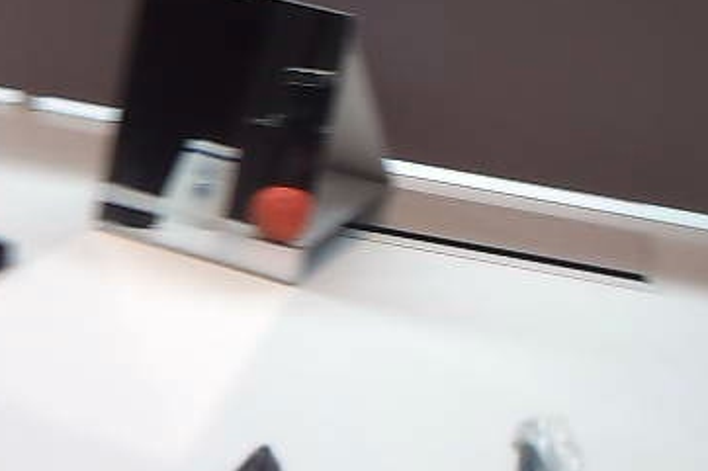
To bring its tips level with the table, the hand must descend thirty-seven centimetres.
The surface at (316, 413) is zero centimetres above the table.
